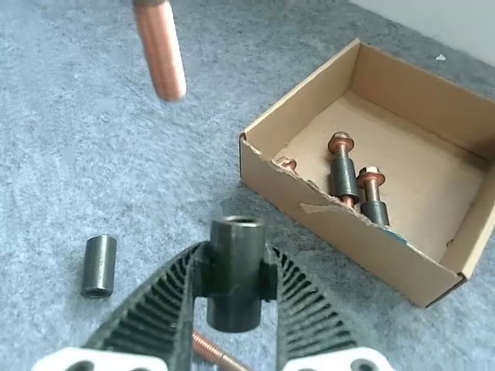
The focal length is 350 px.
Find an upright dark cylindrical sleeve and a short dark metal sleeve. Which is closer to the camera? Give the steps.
Upright dark cylindrical sleeve: at (235, 283), depth ≈ 11.4 cm
Short dark metal sleeve: at (100, 265), depth ≈ 21.0 cm
Depths: 11.4 < 21.0
Answer: upright dark cylindrical sleeve
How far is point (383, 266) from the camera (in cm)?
21.6
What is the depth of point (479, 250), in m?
0.187
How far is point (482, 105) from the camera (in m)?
0.268
